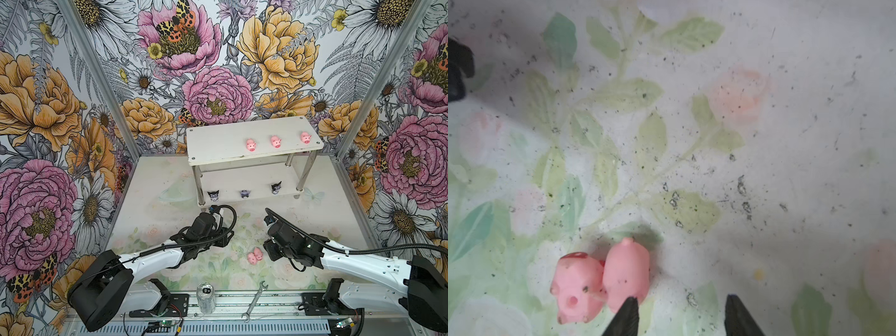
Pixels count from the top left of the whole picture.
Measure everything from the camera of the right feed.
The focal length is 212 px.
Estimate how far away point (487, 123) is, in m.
0.184
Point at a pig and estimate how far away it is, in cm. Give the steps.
Position in the image: (627, 272)
Endpoints: (602, 275), (650, 275)
Apparent span = 650 - 602 = 48 px
Physical span ≈ 3.0 cm
Depth = focal length · physical span / apparent span = 212 · 3.0 / 48 = 13.2 cm
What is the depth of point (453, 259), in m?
0.175
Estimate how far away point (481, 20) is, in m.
0.196
